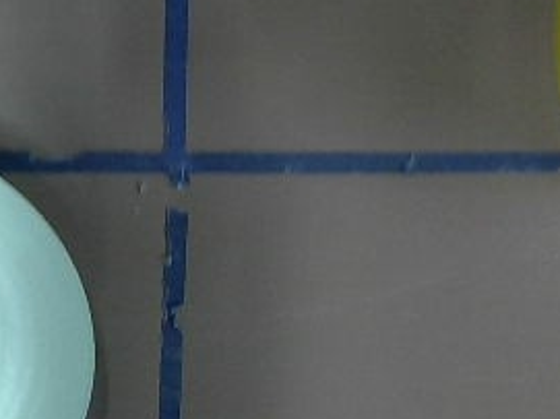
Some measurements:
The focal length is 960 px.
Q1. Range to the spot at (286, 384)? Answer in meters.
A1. around 0.459 meters

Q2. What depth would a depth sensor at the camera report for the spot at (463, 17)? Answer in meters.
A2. around 0.435 meters

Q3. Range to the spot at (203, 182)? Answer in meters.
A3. around 0.425 meters

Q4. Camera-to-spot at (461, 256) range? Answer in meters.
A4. around 0.465 meters

